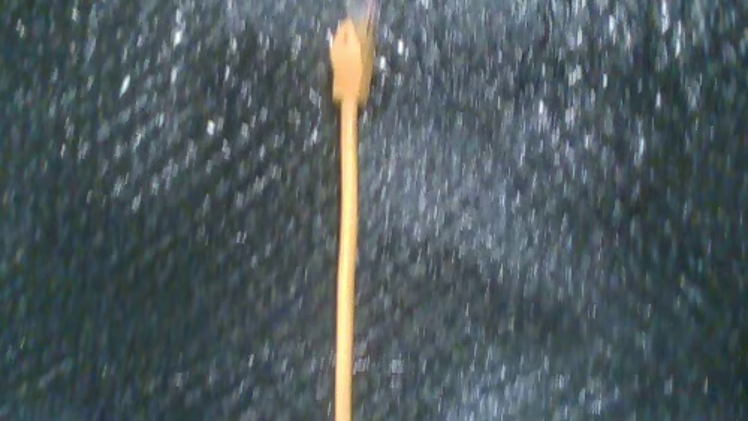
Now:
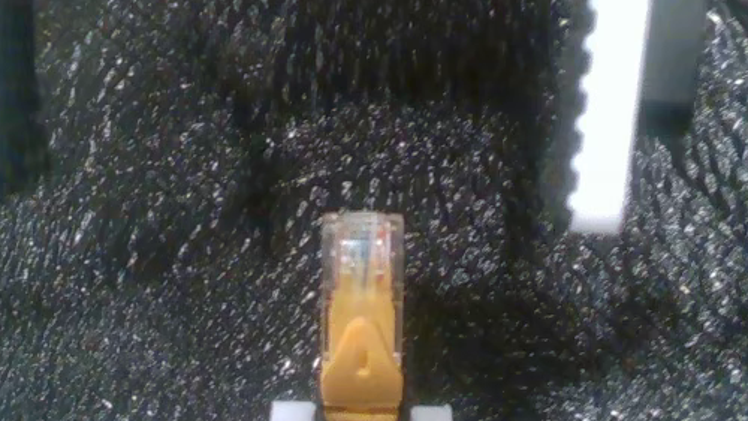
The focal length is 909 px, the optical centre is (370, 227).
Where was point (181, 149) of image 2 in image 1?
out of view
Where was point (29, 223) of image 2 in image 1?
out of view
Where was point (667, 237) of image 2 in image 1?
out of view
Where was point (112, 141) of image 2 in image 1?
out of view
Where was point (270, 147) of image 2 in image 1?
out of view
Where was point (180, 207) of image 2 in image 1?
out of view
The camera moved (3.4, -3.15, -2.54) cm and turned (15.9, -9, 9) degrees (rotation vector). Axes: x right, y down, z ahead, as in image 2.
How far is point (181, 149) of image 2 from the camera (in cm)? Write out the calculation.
In image 1: out of view, so can't triangulate
Depth ≈ 40.6 cm
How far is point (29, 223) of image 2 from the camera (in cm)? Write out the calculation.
In image 1: out of view, so can't triangulate
Depth ≈ 41.0 cm
